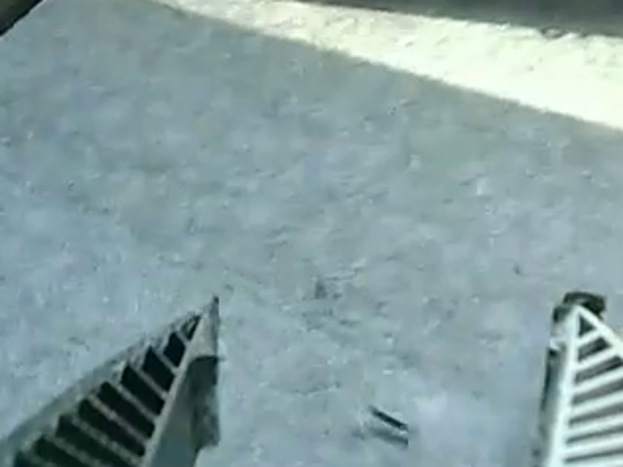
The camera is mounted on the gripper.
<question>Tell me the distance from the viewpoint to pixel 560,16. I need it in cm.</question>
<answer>39.4 cm</answer>
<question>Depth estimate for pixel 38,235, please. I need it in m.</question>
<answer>0.375 m</answer>
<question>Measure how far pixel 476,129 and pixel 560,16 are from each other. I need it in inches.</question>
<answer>3.0 in</answer>
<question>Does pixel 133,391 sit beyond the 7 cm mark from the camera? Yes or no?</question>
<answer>Yes</answer>
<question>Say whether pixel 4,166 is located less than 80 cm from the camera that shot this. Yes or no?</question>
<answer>Yes</answer>
